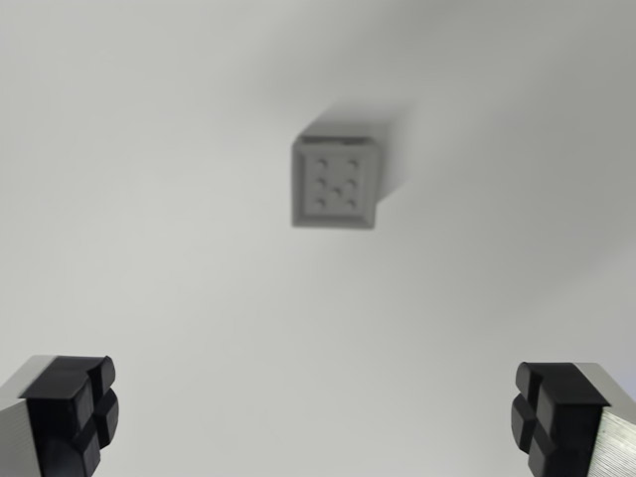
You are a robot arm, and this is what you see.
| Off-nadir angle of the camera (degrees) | 17 |
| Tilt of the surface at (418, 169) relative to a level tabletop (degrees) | 0 |
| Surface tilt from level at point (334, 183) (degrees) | 1 |
